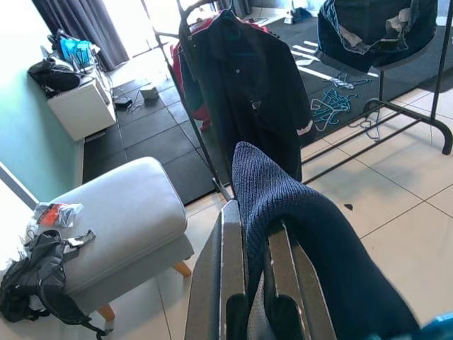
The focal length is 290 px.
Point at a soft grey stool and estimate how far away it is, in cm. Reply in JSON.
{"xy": [134, 212], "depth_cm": 91.6}
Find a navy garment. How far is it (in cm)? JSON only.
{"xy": [365, 306], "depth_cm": 9.6}
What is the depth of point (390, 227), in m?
1.07
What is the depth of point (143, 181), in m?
1.03
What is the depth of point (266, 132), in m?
0.88
